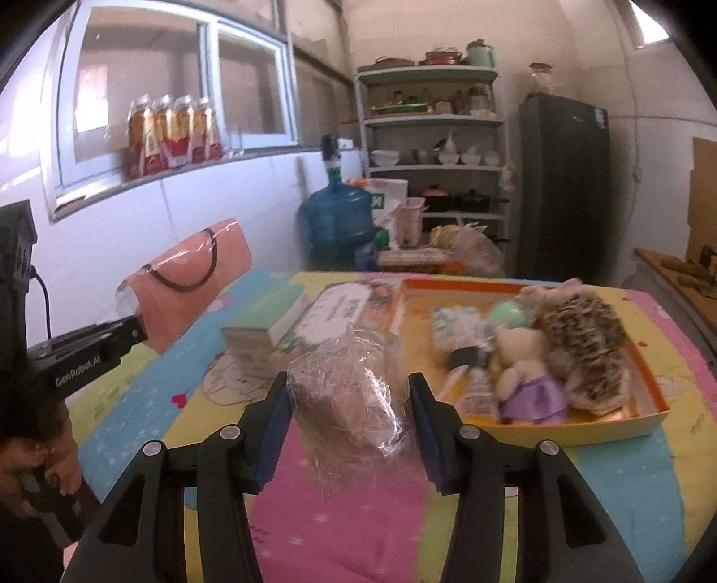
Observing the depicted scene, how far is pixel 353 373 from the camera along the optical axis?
10.4cm

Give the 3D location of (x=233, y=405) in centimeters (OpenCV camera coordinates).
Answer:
(-12.2, 10.1, 25.3)

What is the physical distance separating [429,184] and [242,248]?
6.788ft

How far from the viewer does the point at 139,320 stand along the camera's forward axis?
0.471ft

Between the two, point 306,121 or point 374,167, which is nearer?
point 306,121

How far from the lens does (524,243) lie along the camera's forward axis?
1.748 meters

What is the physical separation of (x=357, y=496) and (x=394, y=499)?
0.086 feet

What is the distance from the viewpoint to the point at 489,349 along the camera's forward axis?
8.57 inches

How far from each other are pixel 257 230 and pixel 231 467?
31.57 inches

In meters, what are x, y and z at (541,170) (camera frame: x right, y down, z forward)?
(1.172, -0.851, 1.271)

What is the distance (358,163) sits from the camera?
1704 millimetres

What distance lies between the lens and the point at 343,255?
1030mm

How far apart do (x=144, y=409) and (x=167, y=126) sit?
1.785 feet

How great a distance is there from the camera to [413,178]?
1.943 m

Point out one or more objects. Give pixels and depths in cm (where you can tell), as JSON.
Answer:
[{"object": "purple dress", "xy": [531, 386], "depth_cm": 18.1}, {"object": "orange-rimmed yellow tray", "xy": [583, 428]}, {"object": "floral box", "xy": [345, 310], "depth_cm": 27.2}, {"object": "water jug", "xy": [336, 215]}, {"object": "green-white box", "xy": [265, 328], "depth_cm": 24.6}, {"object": "hedgehog plush", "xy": [583, 350], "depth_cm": 17.1}]

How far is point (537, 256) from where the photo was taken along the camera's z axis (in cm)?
152.6

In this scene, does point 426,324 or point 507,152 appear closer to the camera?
point 426,324

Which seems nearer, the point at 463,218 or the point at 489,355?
the point at 489,355
